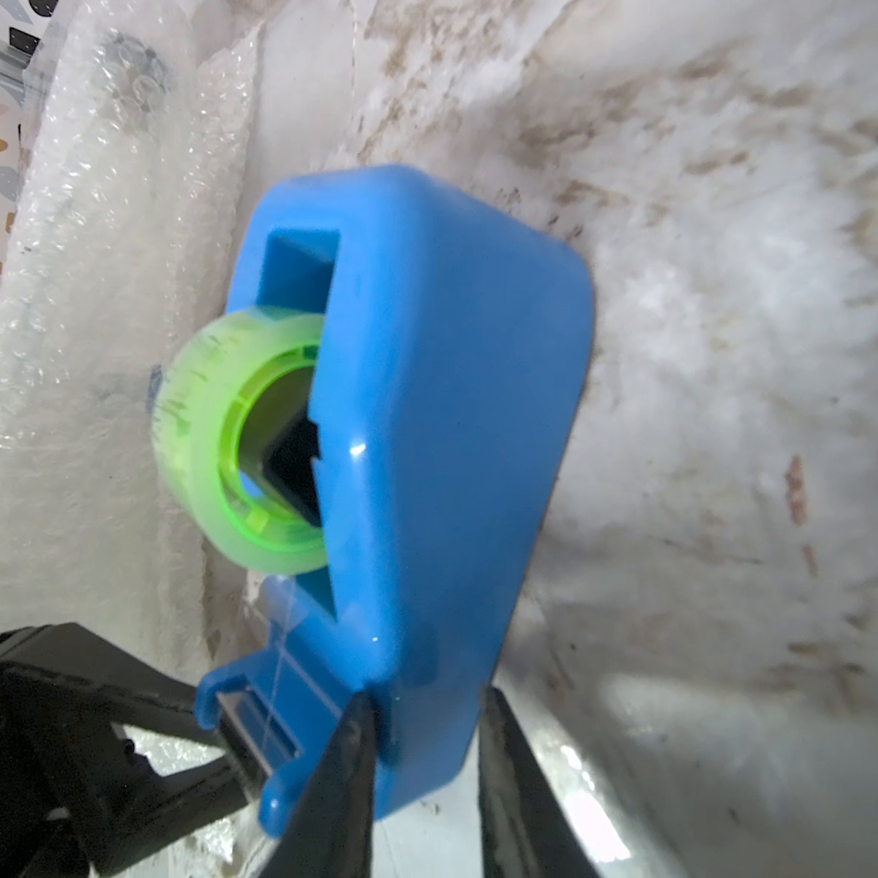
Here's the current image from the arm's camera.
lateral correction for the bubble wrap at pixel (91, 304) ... Left
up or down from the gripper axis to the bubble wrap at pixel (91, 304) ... Up
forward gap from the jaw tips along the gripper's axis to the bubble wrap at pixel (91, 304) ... 121 mm
